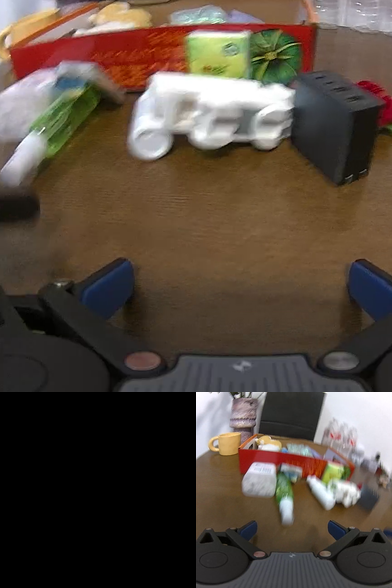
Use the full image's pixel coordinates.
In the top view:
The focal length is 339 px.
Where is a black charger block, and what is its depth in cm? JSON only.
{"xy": [336, 124], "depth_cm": 19.1}
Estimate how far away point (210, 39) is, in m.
0.252
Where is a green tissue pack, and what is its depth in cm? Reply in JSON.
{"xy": [218, 53], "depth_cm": 25.8}
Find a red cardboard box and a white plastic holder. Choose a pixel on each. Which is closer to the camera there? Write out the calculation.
Red cardboard box: pixel (134, 54), depth ≈ 28.3 cm
White plastic holder: pixel (216, 118), depth ≈ 20.5 cm
Comparison: 20.5 < 28.3
Closer: white plastic holder
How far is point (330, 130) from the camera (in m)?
0.198
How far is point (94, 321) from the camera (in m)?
0.067
